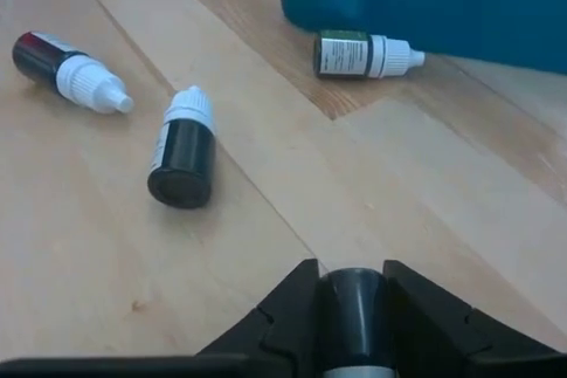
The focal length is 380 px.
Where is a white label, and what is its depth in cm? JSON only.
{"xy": [343, 53], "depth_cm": 15.6}
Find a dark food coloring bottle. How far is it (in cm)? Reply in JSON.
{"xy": [57, 66], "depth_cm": 12.7}
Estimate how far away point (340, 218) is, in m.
0.123
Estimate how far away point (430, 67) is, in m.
0.179
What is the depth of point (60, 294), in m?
0.100
